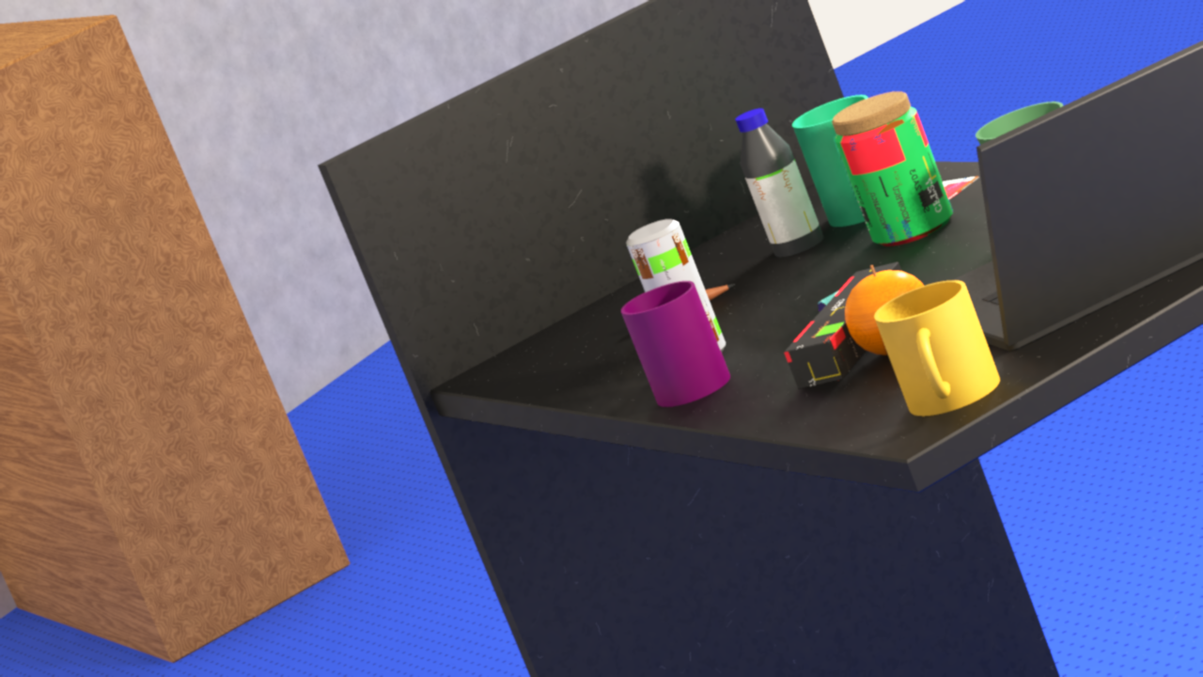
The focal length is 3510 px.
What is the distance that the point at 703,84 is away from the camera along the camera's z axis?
3.738 metres

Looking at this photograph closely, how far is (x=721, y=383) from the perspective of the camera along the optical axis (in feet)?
10.569

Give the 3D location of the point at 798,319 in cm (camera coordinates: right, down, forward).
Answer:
(18.7, -1.8, 333.6)

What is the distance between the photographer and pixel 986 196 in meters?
2.884

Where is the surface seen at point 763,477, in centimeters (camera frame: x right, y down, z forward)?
(17.5, 15.0, 379.9)

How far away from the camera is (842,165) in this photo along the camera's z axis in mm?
3535

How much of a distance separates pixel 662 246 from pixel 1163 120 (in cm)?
55.3

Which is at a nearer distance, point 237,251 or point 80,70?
point 80,70

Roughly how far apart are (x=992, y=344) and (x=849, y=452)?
0.197 metres

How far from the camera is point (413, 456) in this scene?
6.692 meters

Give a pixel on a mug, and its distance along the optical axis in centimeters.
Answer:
(676, 343), 319.8 centimeters

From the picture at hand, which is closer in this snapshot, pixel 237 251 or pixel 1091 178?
pixel 1091 178

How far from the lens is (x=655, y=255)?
3.285 m

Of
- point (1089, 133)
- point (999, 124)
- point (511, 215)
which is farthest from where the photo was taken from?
point (511, 215)

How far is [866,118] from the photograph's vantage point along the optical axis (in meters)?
3.409

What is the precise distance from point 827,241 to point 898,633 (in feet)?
1.796

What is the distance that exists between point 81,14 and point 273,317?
0.768 m

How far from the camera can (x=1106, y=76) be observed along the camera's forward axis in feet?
24.413
